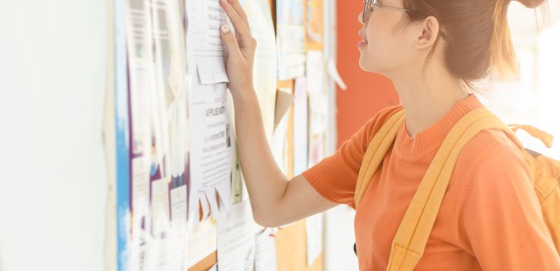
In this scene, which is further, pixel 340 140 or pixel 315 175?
pixel 340 140

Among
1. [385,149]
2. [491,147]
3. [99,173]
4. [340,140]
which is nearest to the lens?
[99,173]

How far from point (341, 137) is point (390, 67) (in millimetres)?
1893

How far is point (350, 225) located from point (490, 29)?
2.57m

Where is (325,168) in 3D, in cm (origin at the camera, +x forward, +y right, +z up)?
(171, 11, -8)

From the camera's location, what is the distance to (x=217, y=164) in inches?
59.8

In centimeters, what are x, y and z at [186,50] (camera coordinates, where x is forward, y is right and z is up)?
(133, -17, 16)

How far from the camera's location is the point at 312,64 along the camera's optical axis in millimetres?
2508

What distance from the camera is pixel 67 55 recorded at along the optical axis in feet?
3.01

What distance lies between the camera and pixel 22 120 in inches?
32.2

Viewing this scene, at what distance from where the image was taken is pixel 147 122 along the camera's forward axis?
1166mm

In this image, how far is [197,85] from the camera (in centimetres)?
139

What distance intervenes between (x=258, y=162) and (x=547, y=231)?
25.8 inches

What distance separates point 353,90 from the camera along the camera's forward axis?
327 centimetres

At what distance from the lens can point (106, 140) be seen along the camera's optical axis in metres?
1.02

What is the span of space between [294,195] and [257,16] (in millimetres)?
449

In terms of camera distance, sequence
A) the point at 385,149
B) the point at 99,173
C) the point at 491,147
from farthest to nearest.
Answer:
the point at 385,149 > the point at 491,147 > the point at 99,173

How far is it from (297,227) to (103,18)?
1519mm

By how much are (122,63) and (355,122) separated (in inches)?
90.8

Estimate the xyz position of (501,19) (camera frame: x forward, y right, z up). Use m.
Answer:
(1.51, 0.46, 0.24)

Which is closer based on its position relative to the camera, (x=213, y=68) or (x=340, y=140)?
(x=213, y=68)

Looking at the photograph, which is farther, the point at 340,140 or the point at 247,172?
the point at 340,140

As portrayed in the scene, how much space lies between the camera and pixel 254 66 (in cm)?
174
